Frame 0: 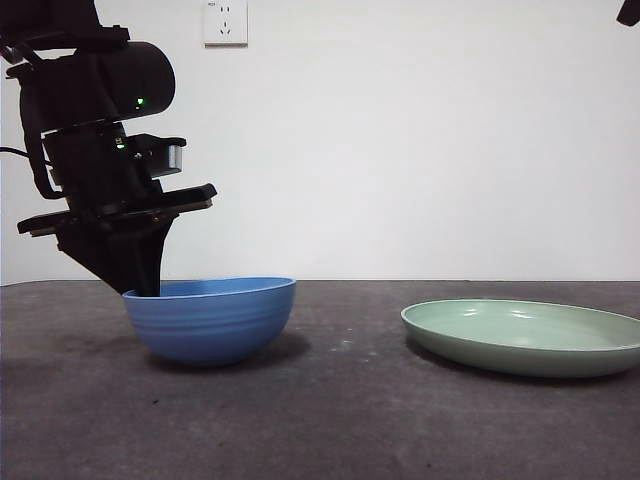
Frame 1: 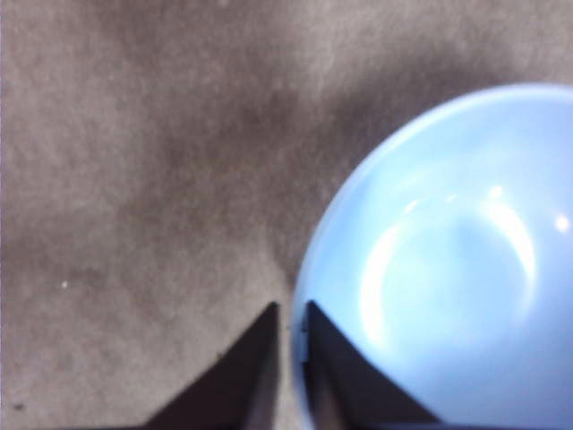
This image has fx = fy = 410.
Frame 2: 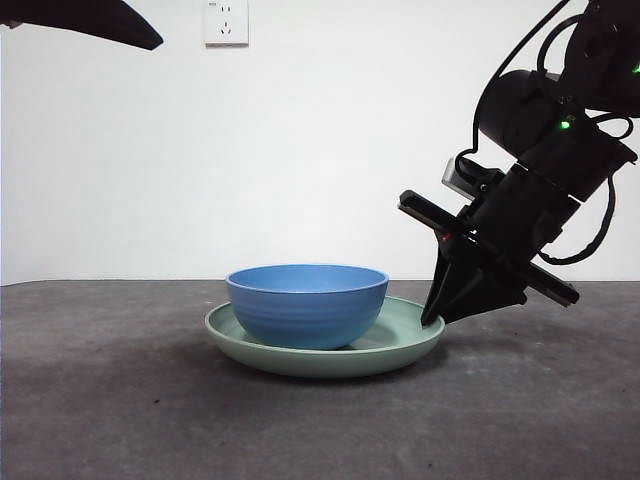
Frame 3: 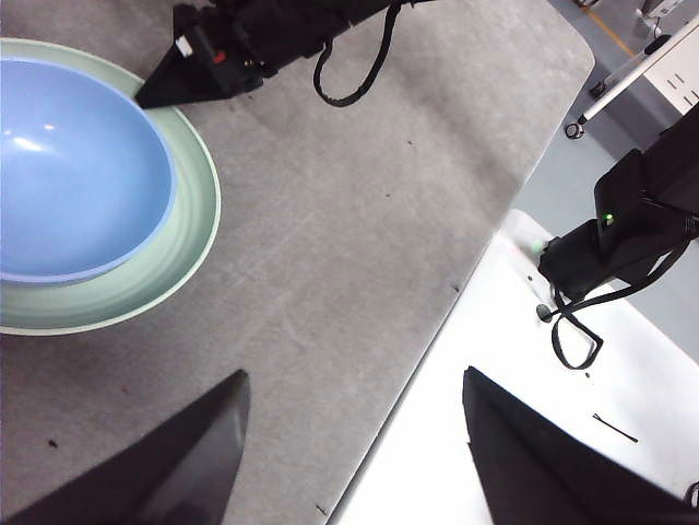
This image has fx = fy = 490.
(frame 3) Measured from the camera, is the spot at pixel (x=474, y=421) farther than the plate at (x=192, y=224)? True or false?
False.

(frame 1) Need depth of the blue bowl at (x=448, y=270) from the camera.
Approximately 0.156 m.

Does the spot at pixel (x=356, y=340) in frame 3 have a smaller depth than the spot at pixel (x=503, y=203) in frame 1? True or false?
False.

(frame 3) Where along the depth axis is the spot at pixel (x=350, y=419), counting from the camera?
Approximately 0.351 m.

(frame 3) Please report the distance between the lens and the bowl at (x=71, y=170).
Approximately 0.310 m.

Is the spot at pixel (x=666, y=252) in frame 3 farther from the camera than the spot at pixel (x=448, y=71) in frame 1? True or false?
True.

